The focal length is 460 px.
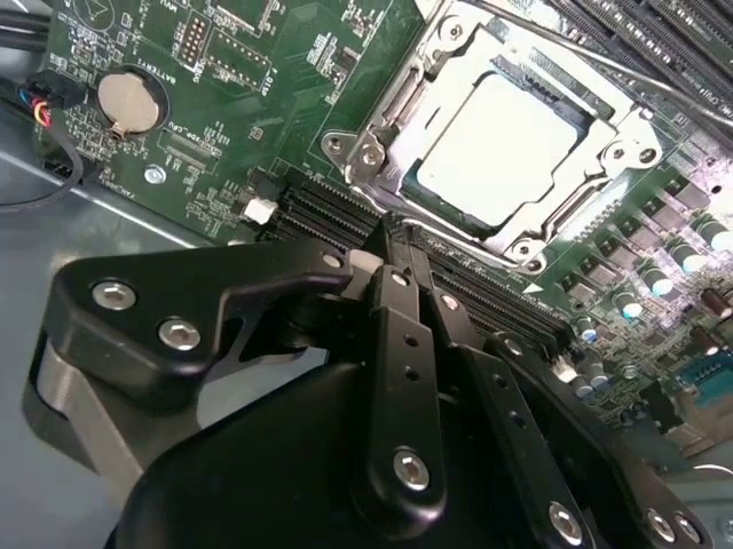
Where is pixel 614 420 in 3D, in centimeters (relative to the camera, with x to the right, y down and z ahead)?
(13.3, 7.9, 24.0)

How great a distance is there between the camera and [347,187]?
0.557ft

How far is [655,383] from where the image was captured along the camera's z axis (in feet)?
0.72

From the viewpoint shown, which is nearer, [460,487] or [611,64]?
[460,487]

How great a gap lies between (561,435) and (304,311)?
6.3 centimetres

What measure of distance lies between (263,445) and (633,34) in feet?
0.50

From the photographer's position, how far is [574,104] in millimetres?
144

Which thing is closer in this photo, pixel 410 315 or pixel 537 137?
pixel 410 315

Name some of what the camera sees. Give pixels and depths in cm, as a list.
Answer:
- cpu cover [379, 137]: 15.4 cm

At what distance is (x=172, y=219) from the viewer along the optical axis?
0.18 m

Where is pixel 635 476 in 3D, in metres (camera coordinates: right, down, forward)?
(0.052, 0.039, 0.087)

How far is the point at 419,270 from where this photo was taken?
0.14 m

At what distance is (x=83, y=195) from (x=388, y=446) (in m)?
0.16

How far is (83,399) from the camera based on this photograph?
0.222 feet

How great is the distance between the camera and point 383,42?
14.1cm

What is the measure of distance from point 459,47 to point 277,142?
0.07m

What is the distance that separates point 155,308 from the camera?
7.1 centimetres

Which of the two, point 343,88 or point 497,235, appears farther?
point 497,235
